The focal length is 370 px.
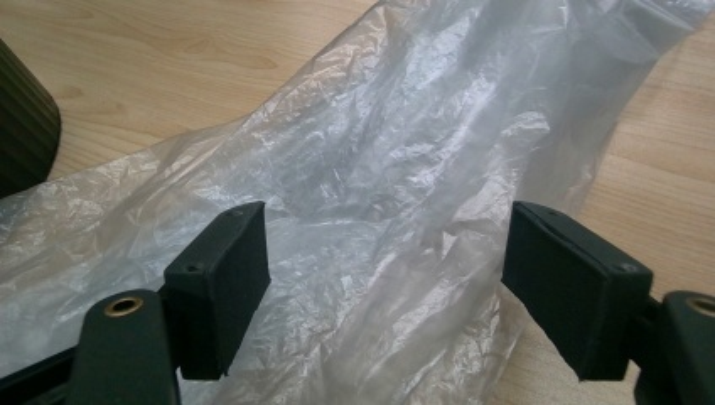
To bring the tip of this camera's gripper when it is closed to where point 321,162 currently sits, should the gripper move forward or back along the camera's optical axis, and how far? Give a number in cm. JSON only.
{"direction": "forward", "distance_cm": 2.3}

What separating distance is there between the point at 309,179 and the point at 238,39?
13.0 cm

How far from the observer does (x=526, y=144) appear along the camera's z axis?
0.129 meters

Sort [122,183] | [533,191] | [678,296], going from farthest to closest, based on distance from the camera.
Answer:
[122,183] > [533,191] > [678,296]

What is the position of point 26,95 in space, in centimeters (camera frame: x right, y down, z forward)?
(-15.1, -4.9, 16.6)

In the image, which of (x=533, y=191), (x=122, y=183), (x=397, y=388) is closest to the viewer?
(x=397, y=388)

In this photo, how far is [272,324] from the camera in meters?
0.094

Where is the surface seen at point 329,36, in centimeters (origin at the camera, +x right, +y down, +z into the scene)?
(-1.5, -9.4, 20.7)

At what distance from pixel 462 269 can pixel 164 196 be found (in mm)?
121

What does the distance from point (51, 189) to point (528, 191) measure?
19.3 centimetres

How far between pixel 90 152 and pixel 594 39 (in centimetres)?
22.5

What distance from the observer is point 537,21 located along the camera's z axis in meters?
0.139

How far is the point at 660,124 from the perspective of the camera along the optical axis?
14.6cm

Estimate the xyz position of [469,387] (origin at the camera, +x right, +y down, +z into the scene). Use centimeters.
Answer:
(3.1, 5.1, 10.0)

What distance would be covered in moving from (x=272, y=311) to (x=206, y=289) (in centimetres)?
3.3

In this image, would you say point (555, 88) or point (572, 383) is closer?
point (572, 383)

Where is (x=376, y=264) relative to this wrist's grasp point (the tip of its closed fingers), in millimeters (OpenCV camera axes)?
(-3, 12, 0)

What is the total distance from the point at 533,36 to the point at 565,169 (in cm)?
5.2

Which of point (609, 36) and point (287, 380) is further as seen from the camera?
point (609, 36)

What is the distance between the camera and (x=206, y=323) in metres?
0.066

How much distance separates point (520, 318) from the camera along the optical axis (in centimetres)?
10.9

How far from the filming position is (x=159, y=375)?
0.157 ft

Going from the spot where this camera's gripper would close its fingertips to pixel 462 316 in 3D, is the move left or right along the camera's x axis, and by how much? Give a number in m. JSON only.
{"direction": "right", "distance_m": 0.022}

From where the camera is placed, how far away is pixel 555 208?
0.421 ft

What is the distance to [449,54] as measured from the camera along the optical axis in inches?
5.46

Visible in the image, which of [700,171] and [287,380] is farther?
[700,171]

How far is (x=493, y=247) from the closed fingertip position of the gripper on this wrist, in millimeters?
34
